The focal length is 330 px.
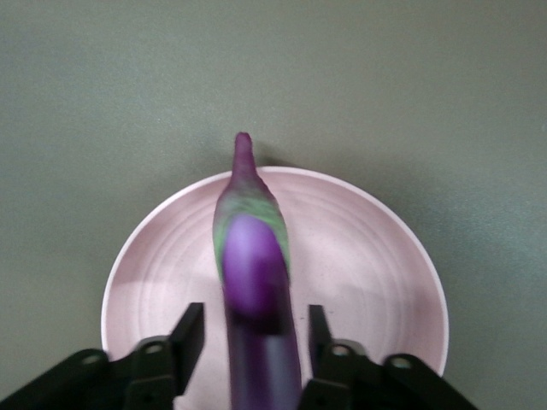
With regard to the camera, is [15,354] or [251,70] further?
[15,354]

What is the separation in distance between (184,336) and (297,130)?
0.13 meters

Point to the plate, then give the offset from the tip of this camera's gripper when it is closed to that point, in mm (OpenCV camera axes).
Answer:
(359, 257), offset (61, -32, 38)

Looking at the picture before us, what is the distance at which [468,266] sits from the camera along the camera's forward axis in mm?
208

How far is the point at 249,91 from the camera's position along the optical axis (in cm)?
19.7

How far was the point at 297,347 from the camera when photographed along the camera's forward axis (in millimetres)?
150

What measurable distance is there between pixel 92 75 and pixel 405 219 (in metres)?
0.21

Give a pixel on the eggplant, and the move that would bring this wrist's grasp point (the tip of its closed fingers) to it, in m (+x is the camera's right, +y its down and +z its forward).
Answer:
(249,248), offset (-0.001, -0.046, -0.026)

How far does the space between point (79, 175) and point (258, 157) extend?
0.374 feet

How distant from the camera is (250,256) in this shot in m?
0.14

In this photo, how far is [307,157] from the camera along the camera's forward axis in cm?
20.1

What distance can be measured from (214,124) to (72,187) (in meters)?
0.10

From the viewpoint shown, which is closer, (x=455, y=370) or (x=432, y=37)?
(x=432, y=37)

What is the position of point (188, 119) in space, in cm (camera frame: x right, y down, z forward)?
(-5.3, -5.4, 20.0)

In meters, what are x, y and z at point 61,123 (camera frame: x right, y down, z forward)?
(-0.132, -0.053, 0.203)

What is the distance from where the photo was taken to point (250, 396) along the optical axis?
13.7 cm

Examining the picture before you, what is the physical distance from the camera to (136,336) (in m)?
0.20

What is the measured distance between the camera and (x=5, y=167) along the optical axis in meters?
0.21

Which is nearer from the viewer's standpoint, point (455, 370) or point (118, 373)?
point (118, 373)
